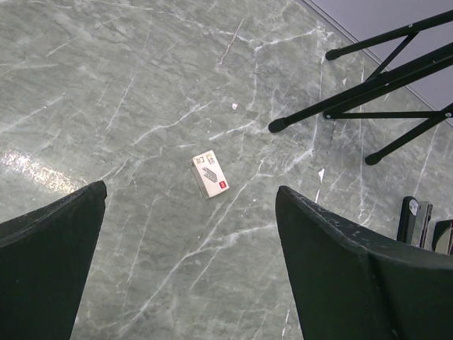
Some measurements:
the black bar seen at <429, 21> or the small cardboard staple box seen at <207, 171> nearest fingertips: the small cardboard staple box
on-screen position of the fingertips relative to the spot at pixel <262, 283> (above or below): above
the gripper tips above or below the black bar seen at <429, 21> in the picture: below
